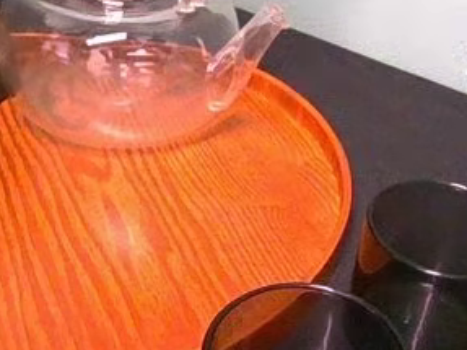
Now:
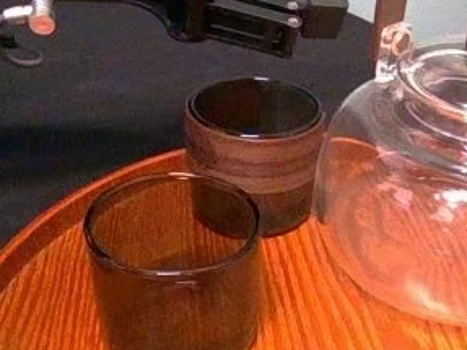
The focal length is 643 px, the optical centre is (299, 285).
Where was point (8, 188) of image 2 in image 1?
out of view
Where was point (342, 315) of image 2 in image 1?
[35, 155]
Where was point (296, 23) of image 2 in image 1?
out of view
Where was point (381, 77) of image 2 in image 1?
out of view
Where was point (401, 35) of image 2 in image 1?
out of view
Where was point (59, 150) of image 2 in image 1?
out of view
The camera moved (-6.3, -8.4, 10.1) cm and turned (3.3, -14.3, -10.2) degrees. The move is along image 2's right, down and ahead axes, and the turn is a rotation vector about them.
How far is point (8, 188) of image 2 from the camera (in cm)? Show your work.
Same point in image 1: out of view, so can't triangulate
Estimated depth ≈ 36.3 cm
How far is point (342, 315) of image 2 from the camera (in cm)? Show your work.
Same point in image 1: (35, 155)
Lens distortion: small
Corrected for the turn = (35, 155) rotated by (-3.3, 14.3, 10.2) degrees = (231, 172)
Shift in y = 172 − 315 = -143 px
Pixels from centre = 172 − 285 = -113 px
Depth = (focal length × move down − pixels from centre × move ahead) ÷ shift = (643 × (-8.4) − (-113) × 10.1) ÷ (-143) = (-5401.2 − (-1141.3)) ÷ (-143) = -4259.9 ÷ (-143) = 29.8 cm
